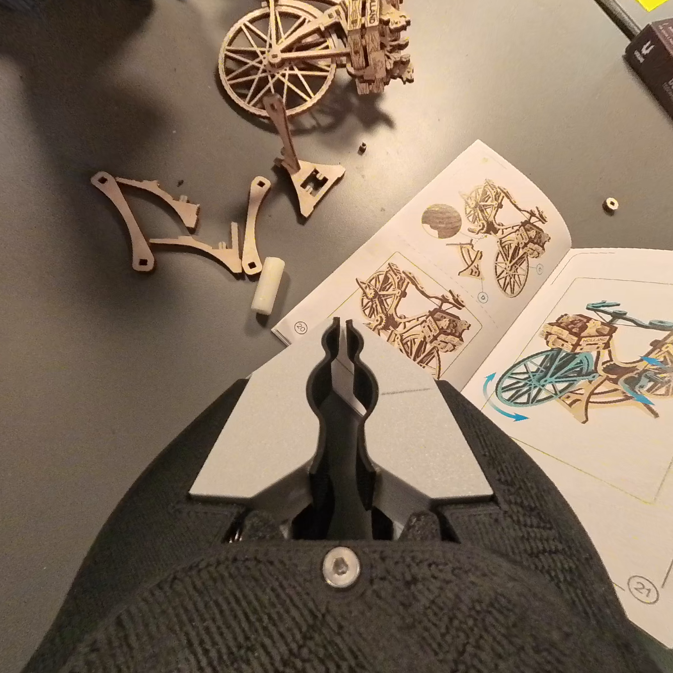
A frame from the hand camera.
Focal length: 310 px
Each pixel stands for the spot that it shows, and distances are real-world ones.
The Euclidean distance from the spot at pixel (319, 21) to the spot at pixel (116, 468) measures 24.6 centimetres.
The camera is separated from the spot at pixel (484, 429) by 7.8 centimetres.
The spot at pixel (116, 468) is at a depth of 12.6 centimetres.
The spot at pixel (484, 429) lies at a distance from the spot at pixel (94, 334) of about 15.7 centimetres.
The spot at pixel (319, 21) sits 18.2 centimetres from the camera.
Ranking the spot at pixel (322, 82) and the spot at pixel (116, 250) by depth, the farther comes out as the spot at pixel (322, 82).
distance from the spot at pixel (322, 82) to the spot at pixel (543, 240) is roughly 16.1 centimetres
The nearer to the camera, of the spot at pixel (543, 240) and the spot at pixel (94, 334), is the spot at pixel (94, 334).
